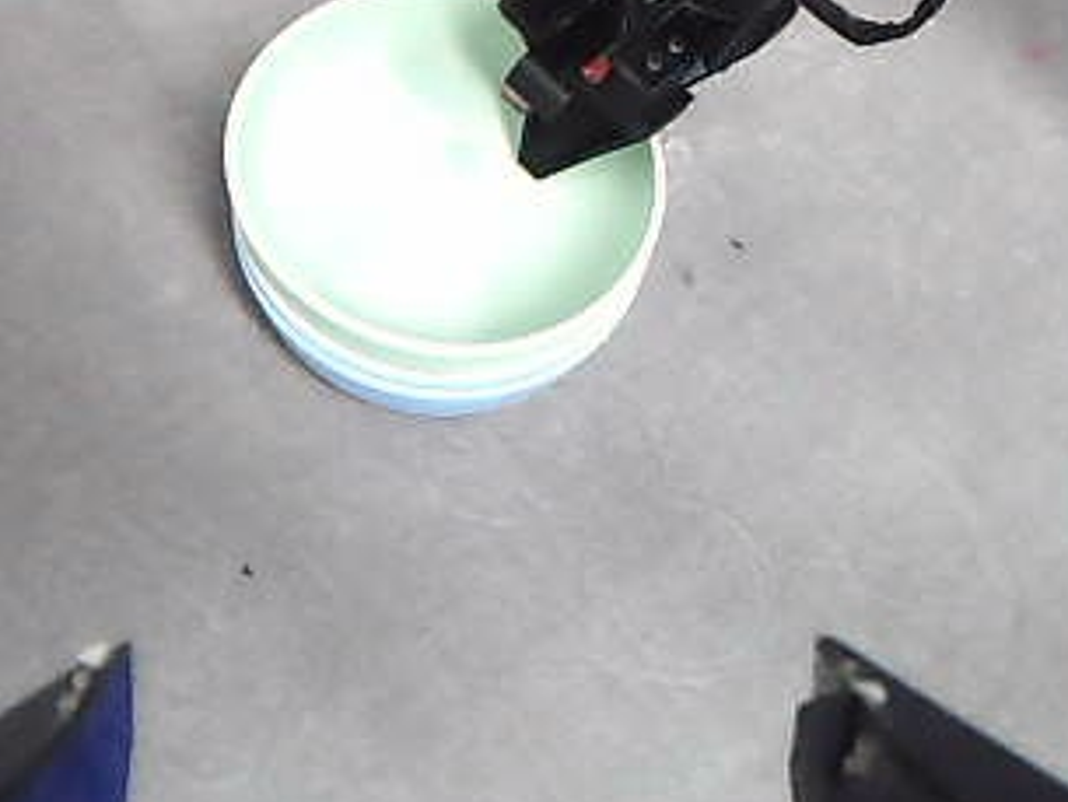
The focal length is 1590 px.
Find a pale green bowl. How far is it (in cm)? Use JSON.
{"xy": [393, 218], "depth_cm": 54.3}
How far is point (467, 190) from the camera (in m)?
0.55
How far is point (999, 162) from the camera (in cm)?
61.4
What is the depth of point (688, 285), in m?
0.57
